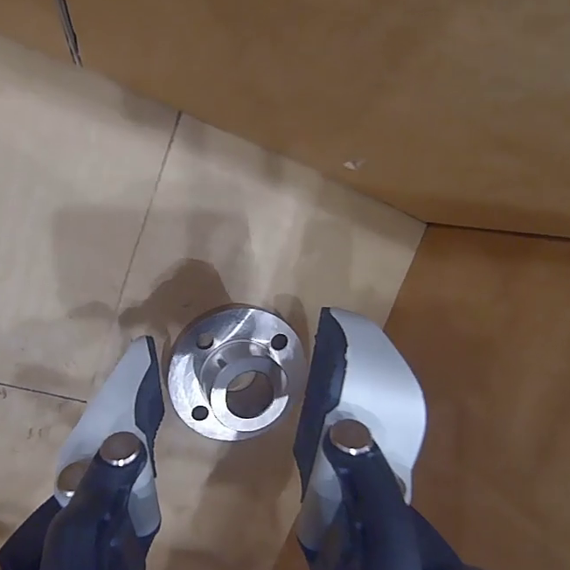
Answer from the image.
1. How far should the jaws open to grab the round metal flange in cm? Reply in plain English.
I'd put it at 5.5 cm.
